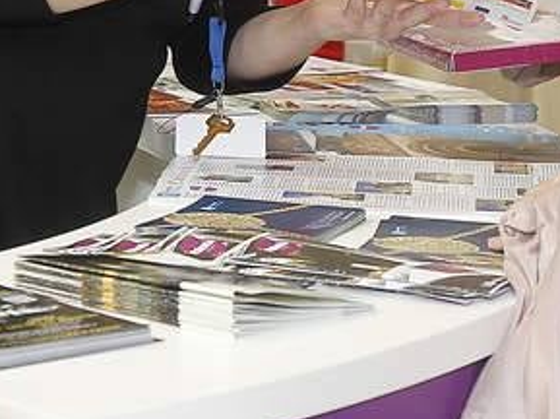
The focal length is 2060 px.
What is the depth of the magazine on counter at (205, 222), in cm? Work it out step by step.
Endpoints: (46, 249), (338, 241)
Physical size ≈ 29.4 cm
Size in the image = √((338 - 46)² + (249 - 241)²) = 292 px
Distance = focal length × physical size / size in the image = 2060 × 29.4 / 292 = 207.4 cm
